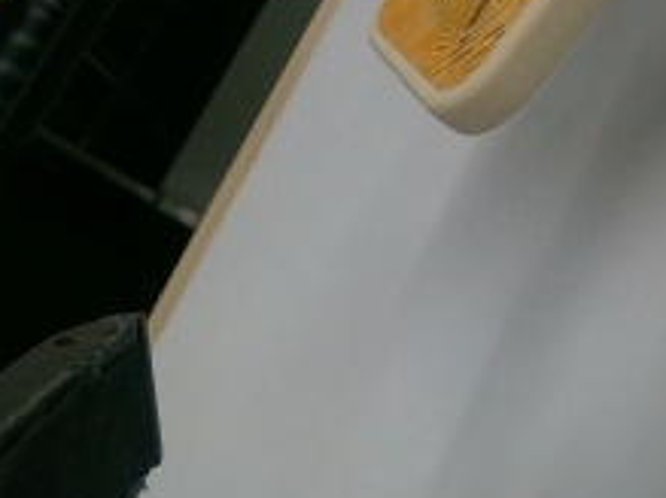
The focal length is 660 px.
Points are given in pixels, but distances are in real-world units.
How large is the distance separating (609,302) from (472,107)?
0.259ft

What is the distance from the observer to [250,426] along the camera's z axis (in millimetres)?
287

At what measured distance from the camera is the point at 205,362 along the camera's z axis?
34.9cm

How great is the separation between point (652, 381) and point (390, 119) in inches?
7.97

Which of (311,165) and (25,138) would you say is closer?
(311,165)

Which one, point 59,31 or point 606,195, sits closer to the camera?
point 606,195

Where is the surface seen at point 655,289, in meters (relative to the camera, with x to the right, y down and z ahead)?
(0.086, 0.011, 0.166)

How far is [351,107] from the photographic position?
0.367 metres

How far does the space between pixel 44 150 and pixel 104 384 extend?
1768 mm

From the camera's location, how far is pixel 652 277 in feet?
0.551

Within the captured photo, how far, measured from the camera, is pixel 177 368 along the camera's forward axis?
1.222 ft

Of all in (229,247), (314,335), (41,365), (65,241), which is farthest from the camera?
(65,241)

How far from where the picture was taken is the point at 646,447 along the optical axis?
147mm

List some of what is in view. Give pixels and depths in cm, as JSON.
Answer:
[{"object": "case", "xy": [491, 22], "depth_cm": 13.4}]

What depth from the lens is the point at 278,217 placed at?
1.213 feet

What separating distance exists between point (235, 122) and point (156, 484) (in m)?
1.720

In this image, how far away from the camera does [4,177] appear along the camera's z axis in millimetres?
1108

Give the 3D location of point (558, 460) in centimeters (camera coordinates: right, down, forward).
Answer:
(5.9, 5.5, 16.3)
